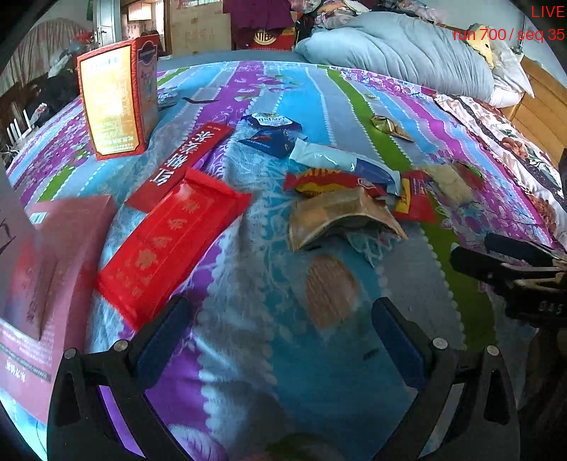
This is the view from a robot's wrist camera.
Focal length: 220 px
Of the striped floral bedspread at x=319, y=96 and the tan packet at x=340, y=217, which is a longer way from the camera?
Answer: Between the striped floral bedspread at x=319, y=96 and the tan packet at x=340, y=217, the greater distance from the camera belongs to the striped floral bedspread.
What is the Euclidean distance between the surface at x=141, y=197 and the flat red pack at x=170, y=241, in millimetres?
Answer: The 3D distance between the surface at x=141, y=197 and the flat red pack at x=170, y=241 comes to 63 mm.
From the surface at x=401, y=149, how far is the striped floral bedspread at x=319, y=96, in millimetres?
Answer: Straight-line distance, the surface at x=401, y=149 to the striped floral bedspread at x=319, y=96: 195 mm.
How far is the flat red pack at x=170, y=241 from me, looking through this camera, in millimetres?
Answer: In camera coordinates, the flat red pack at x=170, y=241 has a depth of 117 mm.
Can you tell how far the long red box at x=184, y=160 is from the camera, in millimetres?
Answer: The long red box at x=184, y=160 sits 167 mm from the camera.
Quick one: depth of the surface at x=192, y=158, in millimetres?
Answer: The camera depth at the surface at x=192, y=158 is 169 mm.
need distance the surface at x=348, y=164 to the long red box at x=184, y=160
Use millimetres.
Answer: Measured in 3D, the distance from the surface at x=348, y=164 to the long red box at x=184, y=160 is 141 mm.
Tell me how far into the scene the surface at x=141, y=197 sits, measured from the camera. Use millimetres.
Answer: The surface at x=141, y=197 lies at roughly 144 mm from the camera.
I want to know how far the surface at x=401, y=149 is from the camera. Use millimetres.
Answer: Measured from the camera, the surface at x=401, y=149 is 248 mm away.
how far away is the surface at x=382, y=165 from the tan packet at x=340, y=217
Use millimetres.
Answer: Measured point to point, the tan packet at x=340, y=217 and the surface at x=382, y=165 are 106 mm apart.
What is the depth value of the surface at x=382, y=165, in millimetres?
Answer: The surface at x=382, y=165 appears at a camera distance of 187 mm.
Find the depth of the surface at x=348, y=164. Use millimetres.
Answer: Relative to the camera, the surface at x=348, y=164 sits at a depth of 176 mm.
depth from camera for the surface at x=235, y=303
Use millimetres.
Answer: Looking through the camera, the surface at x=235, y=303 is about 107 mm away.
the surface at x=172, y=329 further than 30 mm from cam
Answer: yes
